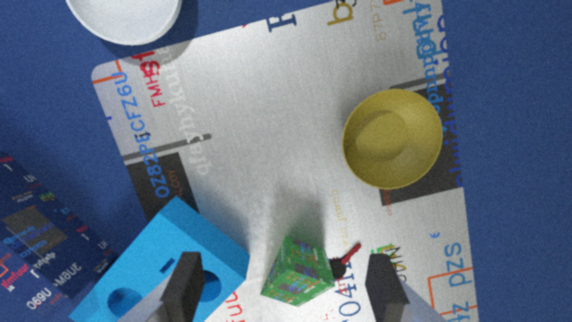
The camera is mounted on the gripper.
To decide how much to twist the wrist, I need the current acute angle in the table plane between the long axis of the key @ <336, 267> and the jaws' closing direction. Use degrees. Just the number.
51

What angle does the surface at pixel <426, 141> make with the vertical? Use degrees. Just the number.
35

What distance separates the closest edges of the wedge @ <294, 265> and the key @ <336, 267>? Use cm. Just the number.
0.9

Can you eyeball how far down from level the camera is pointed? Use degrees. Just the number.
77

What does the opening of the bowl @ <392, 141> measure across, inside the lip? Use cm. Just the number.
9.1

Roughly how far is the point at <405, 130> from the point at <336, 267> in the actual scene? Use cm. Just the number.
17.2

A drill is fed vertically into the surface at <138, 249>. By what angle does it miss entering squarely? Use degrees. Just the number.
0

